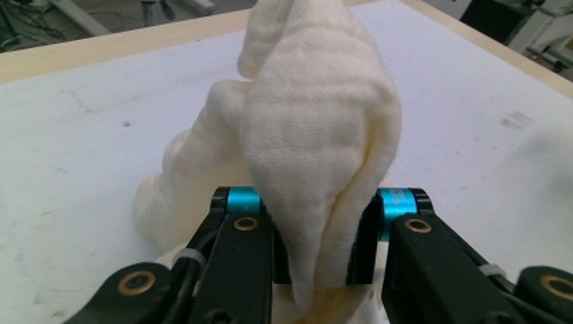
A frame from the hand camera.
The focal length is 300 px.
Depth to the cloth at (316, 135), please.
6.9 cm

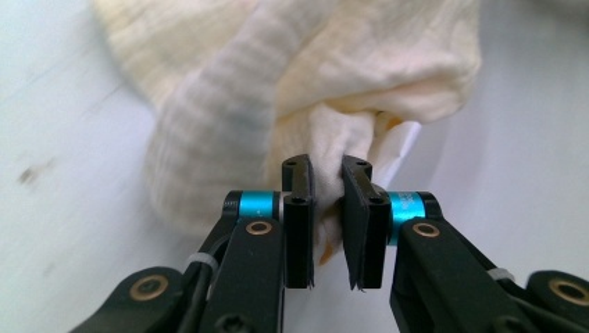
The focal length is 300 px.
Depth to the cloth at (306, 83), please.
13.4 cm

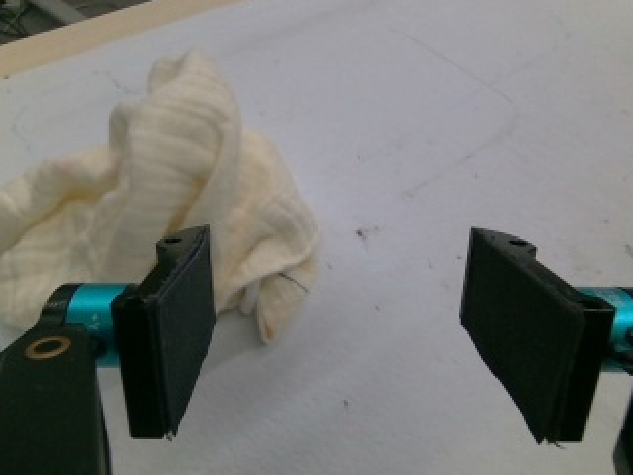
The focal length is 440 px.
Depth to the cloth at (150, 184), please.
14.9 cm

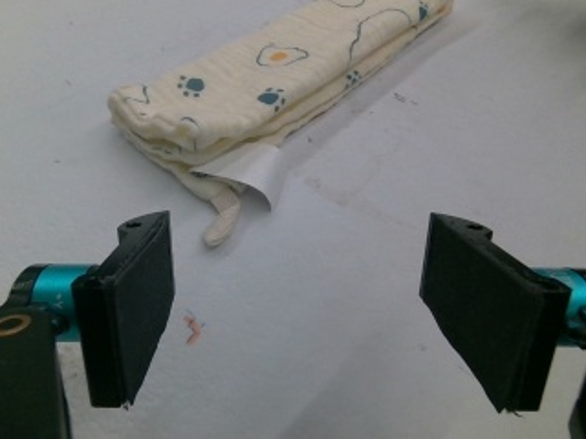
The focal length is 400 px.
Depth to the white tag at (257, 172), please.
18.2 cm

